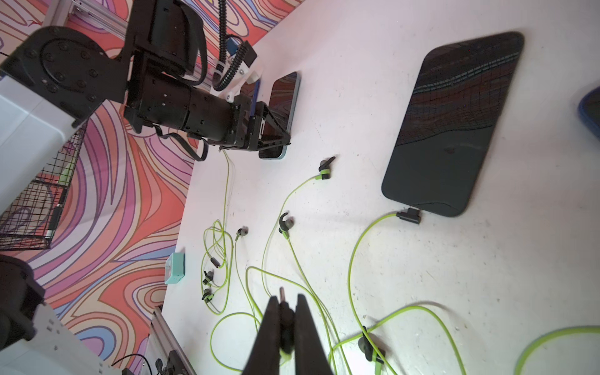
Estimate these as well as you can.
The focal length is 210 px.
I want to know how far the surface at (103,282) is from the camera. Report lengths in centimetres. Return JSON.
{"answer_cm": 56.9}
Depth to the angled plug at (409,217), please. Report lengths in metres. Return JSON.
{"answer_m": 0.200}
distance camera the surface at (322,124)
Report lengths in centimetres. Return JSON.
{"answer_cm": 31.5}
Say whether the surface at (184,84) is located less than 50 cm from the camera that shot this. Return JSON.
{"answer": true}
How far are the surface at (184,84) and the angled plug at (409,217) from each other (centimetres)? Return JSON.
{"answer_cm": 29.6}
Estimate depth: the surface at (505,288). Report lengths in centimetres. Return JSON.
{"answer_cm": 15.0}
